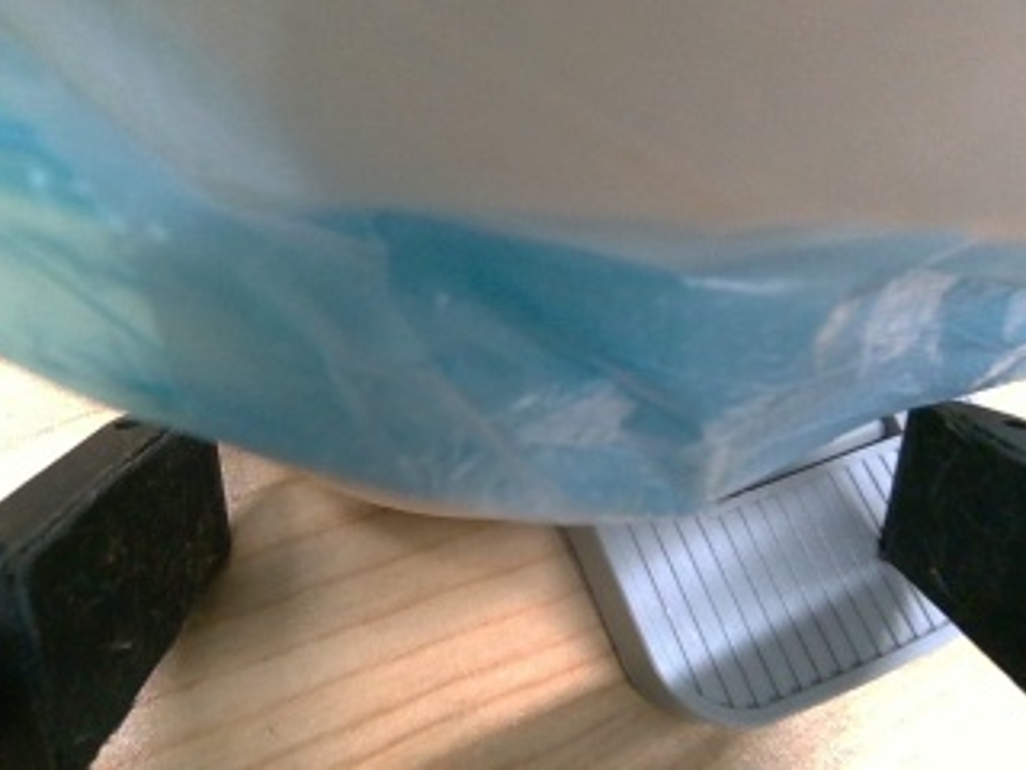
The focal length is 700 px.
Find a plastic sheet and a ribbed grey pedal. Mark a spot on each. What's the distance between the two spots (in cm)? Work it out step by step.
Plastic sheet: pixel (283, 316), depth ≈ 8.3 cm
Ribbed grey pedal: pixel (761, 617), depth ≈ 10.0 cm
Offset in the image plane ≈ 7.6 cm
Depth offset = 10.0 - 8.3 = 1.7 cm
Distance = √(offset in the image plane² + depth offset²) = √(7.6² + 1.7²) = 7.8 cm
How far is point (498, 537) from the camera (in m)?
0.09
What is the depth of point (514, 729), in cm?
9.1
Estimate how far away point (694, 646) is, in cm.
9.7
